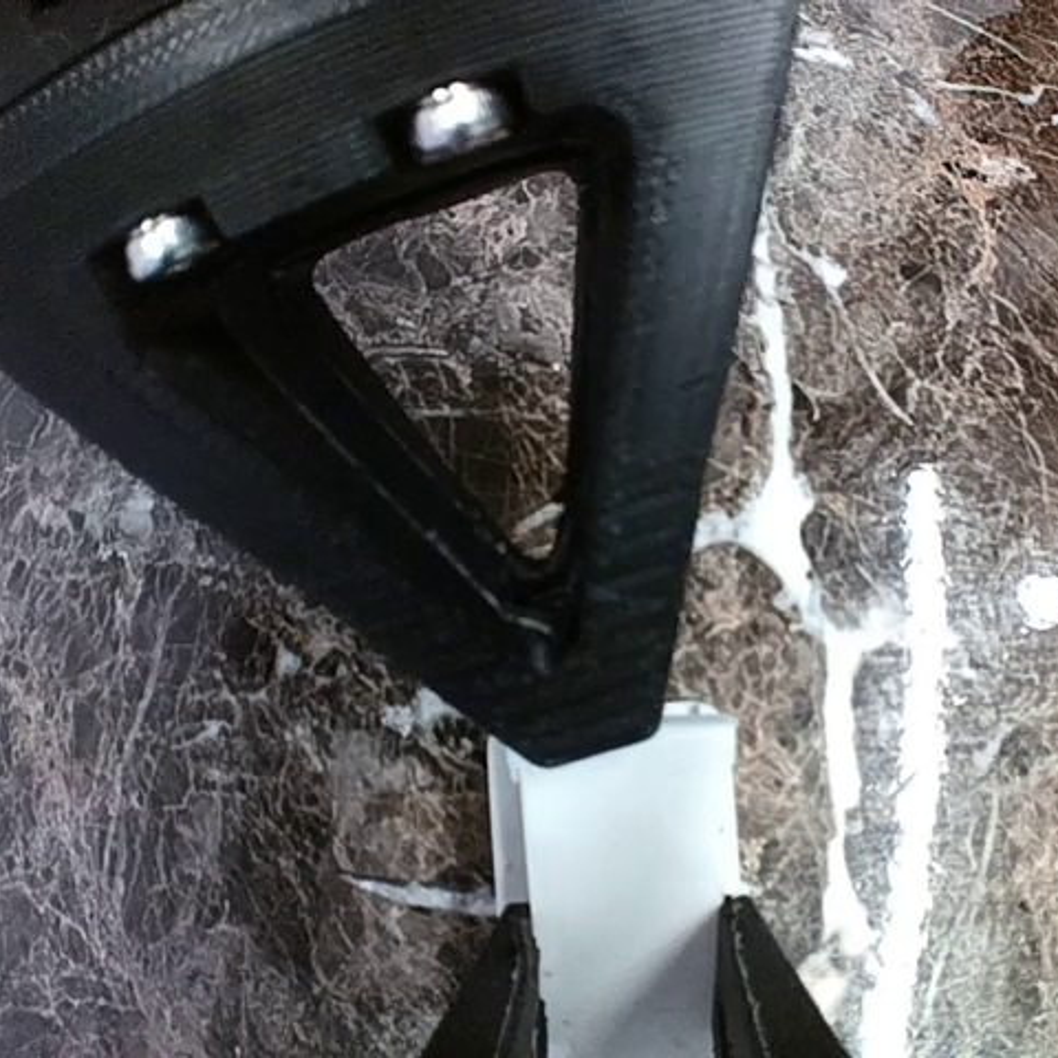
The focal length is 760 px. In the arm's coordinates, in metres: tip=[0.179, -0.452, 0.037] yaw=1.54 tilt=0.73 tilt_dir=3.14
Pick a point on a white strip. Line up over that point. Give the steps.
White strip: pixel (611, 827)
Where the gripper would land: (632, 926)
Error right in the image ≈ -0.002 m
Error up in the image ≈ 0.015 m
Image right, in the arm's axes = (cos(yaw), sin(yaw)) = (cos(1.54), sin(1.54)) = (0.031, 1.000)
Image up, in the arm's axes = (-sin(yaw), cos(yaw)) = (-1.000, 0.031)
Move = error right · image right + error up · image up = -0.002 · (0.031, 1.000) + 0.015 · (-1.000, 0.031) = (-0.015, -0.002) m
New position = tip + move = (0.179, -0.452) + (-0.015, -0.002) = (0.164, -0.454) m
Distance to move = √((-0.015)² + (-0.002)²) = 0.015 m
Lined up already (within 0.02 m)? 0.015 < 0.02, so yes
